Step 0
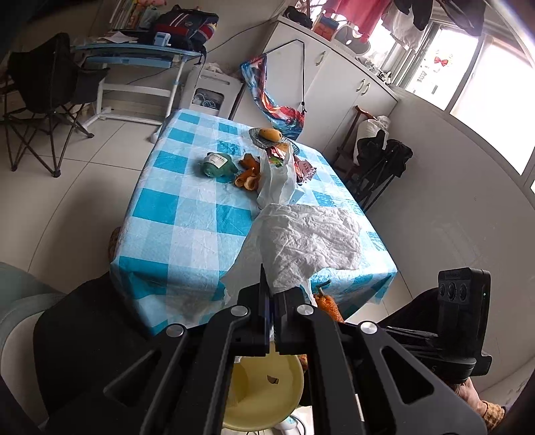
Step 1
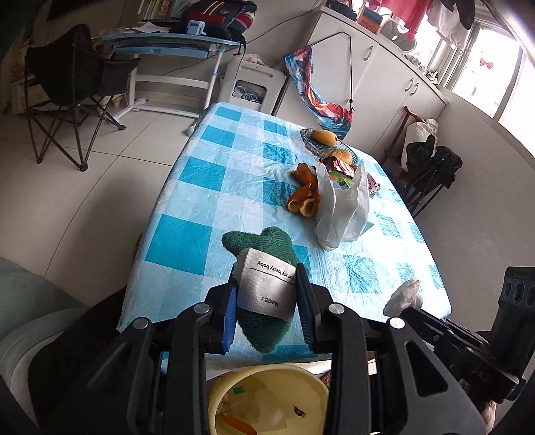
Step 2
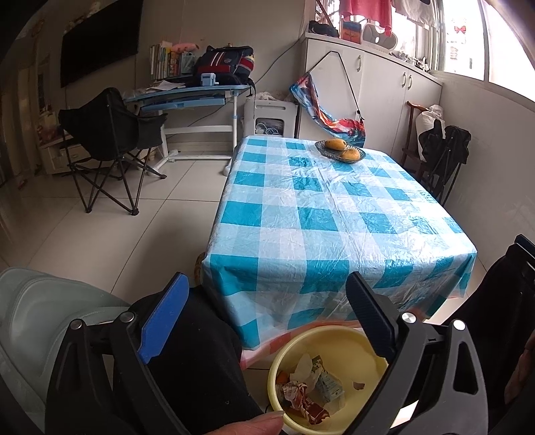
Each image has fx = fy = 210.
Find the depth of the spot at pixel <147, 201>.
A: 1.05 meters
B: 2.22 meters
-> A
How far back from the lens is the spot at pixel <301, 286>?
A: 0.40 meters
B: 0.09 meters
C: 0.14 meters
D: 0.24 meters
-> D
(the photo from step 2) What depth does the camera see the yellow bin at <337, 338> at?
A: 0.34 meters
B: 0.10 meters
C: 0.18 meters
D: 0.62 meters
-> A
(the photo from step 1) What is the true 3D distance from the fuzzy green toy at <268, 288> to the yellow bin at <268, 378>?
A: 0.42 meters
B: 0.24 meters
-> A
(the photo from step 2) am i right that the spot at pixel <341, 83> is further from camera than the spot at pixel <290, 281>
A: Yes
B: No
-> A
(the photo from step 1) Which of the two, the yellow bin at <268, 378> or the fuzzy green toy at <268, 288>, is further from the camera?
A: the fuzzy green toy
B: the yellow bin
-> B
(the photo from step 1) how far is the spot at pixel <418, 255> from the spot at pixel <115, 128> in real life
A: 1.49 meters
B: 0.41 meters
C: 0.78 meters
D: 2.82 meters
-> A
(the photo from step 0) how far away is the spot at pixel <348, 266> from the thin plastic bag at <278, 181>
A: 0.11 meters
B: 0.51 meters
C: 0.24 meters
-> C
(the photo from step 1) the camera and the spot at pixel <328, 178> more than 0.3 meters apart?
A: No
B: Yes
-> A
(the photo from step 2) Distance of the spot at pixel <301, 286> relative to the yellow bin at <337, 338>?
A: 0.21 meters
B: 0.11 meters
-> A
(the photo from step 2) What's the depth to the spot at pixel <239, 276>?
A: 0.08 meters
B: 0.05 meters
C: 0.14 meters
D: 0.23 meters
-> D
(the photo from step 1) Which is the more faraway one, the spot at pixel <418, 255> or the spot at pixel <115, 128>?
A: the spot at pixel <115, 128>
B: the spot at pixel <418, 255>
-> A
